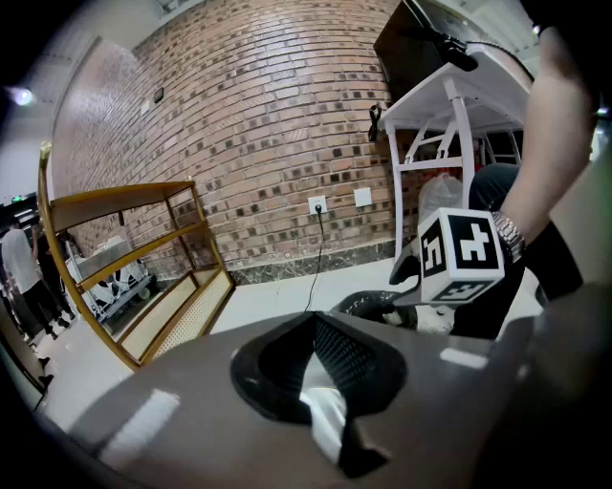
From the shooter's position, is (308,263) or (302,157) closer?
(302,157)

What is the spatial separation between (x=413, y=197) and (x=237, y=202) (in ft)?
3.19

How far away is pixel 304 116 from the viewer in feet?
1.85

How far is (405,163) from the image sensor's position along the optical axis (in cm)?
46.1

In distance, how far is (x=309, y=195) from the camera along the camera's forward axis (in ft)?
2.31

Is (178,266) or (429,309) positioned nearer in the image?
(429,309)

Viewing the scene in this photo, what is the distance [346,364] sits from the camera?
72 millimetres

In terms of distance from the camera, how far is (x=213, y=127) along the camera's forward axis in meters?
0.55

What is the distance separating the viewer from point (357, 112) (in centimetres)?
55.6

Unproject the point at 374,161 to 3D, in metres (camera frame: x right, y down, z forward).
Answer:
(0.330, -0.412, 0.646)

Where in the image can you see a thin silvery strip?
(326, 421)

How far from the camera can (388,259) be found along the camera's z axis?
81.4 centimetres

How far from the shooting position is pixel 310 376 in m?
0.33

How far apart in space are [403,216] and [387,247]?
0.20 m

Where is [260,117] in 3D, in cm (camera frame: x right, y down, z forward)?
(-23.8, -60.8, 55.5)

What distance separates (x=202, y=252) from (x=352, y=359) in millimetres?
1017

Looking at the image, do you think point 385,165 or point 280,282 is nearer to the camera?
point 385,165

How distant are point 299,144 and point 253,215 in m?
0.43
